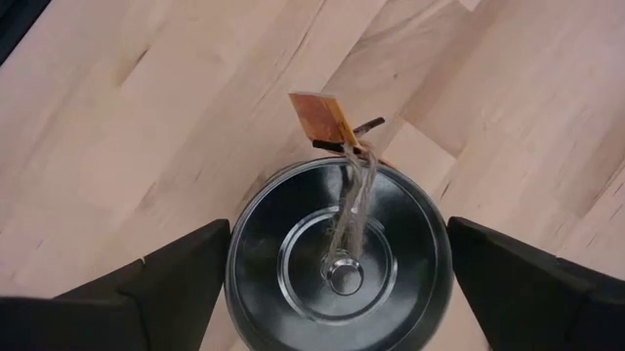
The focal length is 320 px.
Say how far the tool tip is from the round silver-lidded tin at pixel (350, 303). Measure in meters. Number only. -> 0.023
